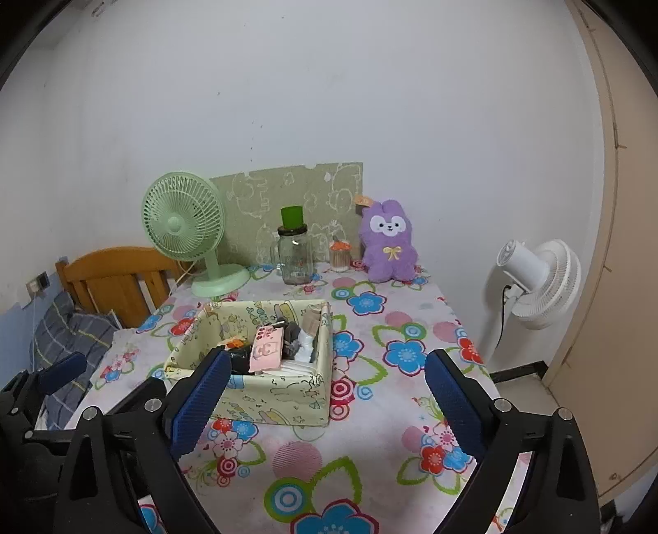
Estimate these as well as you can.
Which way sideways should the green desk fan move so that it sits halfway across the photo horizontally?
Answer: right
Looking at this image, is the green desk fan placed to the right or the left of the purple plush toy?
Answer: left
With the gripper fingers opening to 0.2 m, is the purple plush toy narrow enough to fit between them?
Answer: yes
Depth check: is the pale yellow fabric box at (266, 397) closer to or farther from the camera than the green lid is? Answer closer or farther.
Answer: closer
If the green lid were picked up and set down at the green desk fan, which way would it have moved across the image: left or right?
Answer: left
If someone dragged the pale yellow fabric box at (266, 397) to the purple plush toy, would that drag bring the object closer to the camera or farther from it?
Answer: farther
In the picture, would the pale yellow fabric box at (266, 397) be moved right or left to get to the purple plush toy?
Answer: right
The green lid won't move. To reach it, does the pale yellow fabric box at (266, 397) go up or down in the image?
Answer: up
